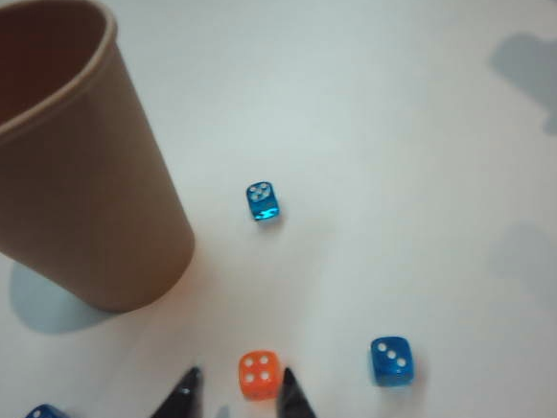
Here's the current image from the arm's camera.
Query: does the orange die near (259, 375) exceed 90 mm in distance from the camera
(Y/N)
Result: Y
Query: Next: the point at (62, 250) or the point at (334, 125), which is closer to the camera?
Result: the point at (62, 250)
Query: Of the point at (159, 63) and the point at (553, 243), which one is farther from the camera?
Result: the point at (159, 63)
